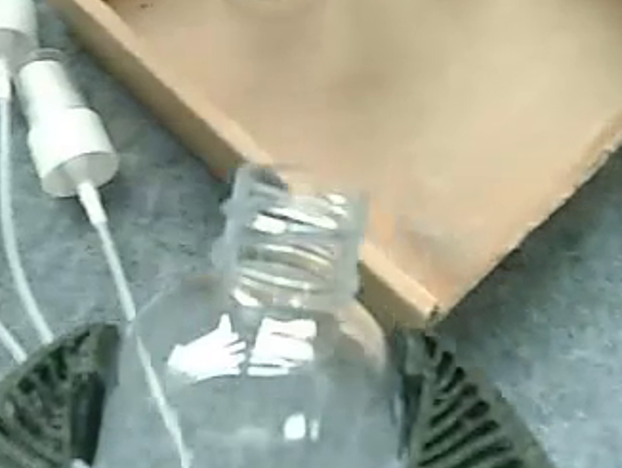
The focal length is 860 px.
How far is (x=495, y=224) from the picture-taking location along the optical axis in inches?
10.09

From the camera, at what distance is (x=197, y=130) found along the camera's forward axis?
9.26 inches

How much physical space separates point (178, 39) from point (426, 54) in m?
0.08

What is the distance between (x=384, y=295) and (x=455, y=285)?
0.060ft

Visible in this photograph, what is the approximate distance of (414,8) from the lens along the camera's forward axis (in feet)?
0.92

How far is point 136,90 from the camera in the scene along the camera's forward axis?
0.854 feet

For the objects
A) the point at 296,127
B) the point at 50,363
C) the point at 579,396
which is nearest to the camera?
the point at 50,363

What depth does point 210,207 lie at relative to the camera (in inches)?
10.09

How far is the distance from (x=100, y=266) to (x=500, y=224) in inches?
4.65

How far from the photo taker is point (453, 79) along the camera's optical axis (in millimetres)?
272

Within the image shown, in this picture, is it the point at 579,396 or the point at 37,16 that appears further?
the point at 37,16

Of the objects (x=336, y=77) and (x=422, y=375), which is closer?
(x=422, y=375)

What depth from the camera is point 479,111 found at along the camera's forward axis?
0.881ft

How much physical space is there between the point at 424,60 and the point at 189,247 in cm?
9.6

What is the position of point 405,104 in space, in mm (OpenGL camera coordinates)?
(29, 41, -268)

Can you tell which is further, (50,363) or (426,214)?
(426,214)

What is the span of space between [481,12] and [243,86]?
0.08 metres

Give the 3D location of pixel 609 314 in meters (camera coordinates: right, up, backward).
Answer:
(0.084, -0.022, -0.250)

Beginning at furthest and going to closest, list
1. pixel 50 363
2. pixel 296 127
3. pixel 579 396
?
pixel 296 127
pixel 579 396
pixel 50 363

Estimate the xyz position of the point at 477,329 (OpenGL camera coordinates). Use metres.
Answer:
(0.047, -0.027, -0.247)

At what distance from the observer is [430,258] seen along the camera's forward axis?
25.2 cm

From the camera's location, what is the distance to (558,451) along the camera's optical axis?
23.7 cm

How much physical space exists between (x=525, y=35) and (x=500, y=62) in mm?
13
